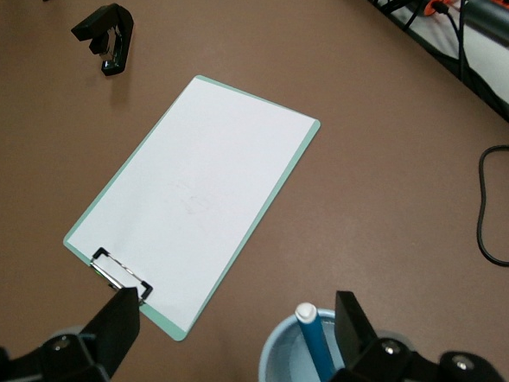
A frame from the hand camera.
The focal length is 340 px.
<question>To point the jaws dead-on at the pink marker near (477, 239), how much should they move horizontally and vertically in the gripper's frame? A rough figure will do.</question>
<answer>can't see any pink marker</answer>
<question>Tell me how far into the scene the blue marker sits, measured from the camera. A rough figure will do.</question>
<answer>roughly 24 cm</answer>
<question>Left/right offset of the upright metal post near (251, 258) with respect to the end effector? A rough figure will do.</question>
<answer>no upright metal post in this image</answer>
